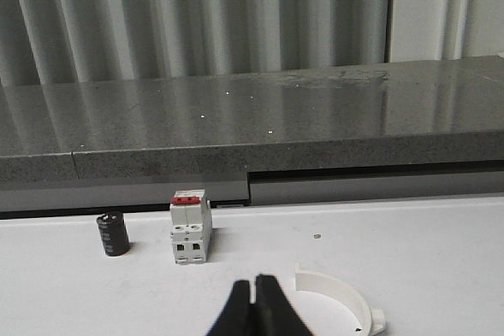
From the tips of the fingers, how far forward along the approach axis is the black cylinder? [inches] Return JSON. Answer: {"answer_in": 13.6}
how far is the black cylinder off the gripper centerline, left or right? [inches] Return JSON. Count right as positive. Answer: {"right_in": -6.6}
